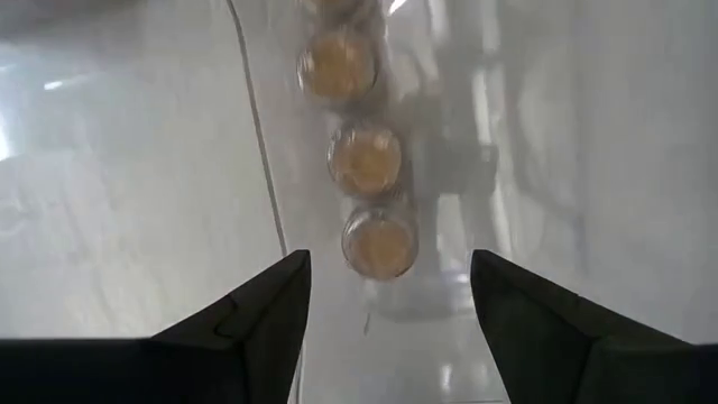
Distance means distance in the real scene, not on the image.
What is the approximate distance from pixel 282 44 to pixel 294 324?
186mm

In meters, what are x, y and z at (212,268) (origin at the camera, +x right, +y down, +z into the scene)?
(-0.107, 0.046, 0.260)

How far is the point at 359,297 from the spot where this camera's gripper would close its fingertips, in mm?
148

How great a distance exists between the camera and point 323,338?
0.856 ft

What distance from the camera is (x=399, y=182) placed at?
0.748ft

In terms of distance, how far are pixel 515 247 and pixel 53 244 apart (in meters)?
0.335

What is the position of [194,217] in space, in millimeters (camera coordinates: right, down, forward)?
(-117, 8, 253)

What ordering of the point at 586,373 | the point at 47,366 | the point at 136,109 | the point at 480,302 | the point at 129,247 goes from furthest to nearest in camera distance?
1. the point at 129,247
2. the point at 136,109
3. the point at 480,302
4. the point at 586,373
5. the point at 47,366

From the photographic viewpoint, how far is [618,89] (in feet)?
0.653

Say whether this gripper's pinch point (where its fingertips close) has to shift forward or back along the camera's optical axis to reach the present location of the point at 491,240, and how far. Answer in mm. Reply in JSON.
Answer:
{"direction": "forward", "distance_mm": 118}

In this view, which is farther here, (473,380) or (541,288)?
(473,380)

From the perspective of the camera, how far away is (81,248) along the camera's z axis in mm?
272

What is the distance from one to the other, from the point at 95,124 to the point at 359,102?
18.4 centimetres

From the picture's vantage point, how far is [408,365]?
256 millimetres

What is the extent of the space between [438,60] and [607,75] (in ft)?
0.305

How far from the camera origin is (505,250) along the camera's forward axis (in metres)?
0.228

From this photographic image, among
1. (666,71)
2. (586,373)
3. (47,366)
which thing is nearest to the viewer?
(47,366)

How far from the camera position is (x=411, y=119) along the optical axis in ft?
0.717

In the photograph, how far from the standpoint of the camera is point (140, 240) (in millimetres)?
263

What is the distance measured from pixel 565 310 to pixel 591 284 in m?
0.191

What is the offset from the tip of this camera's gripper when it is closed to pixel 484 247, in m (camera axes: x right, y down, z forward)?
(0.068, 0.008, 0.120)

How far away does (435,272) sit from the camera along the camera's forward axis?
23.8cm

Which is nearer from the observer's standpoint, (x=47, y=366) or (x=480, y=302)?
(x=47, y=366)

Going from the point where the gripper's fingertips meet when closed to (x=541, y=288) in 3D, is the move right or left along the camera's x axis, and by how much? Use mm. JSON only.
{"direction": "right", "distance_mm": 29}

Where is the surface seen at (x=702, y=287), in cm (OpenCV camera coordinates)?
(20.5, 5.0, 21.6)

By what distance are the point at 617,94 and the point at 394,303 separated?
0.182 m

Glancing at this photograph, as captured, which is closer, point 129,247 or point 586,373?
point 586,373
